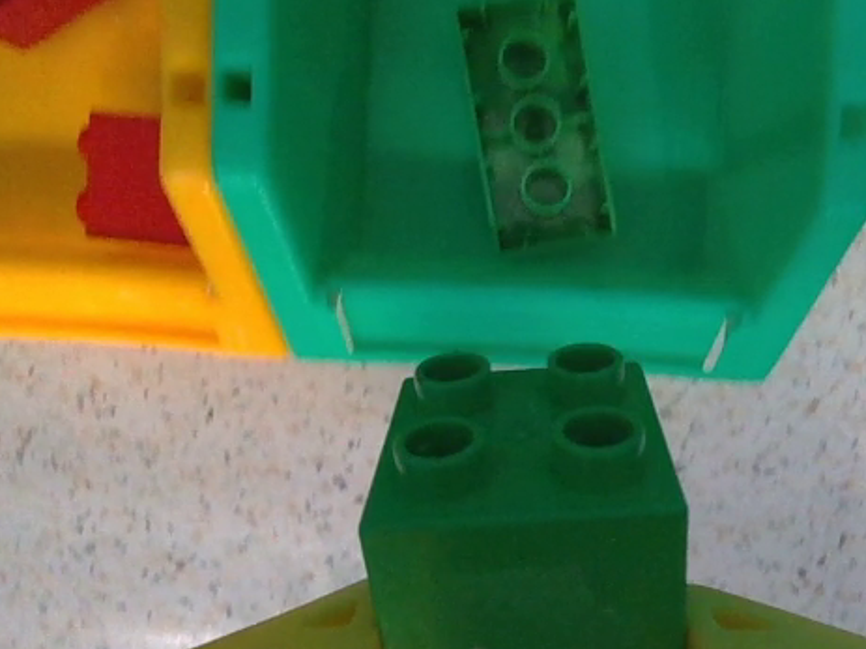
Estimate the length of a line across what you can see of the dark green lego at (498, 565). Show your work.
True span ≈ 3.1 cm
Opposite edges: (368, 575), (685, 552)
Apparent span = √((685 − 368)² + (575 − 552)²) = 318 px
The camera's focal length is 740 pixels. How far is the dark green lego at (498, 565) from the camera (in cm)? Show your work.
Depth = focal length × true span ÷ apparent span = 740 × 3.1 ÷ 318 = 7.2 cm
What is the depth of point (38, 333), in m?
0.186
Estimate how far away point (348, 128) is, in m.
0.187
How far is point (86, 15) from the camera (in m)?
0.203
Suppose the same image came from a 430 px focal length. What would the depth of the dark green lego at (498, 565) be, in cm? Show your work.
Depth = focal length × true span ÷ apparent span = 430 × 3.1 ÷ 318 = 4.2 cm
